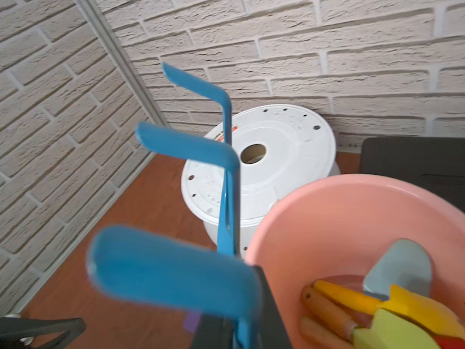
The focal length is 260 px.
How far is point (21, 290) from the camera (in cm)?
62.5
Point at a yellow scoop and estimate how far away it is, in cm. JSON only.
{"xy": [409, 305], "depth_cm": 25.5}
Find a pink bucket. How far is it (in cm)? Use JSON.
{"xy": [333, 225], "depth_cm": 32.1}
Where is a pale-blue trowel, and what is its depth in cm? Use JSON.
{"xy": [402, 268], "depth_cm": 29.1}
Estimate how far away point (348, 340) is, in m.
0.285
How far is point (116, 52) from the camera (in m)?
0.802
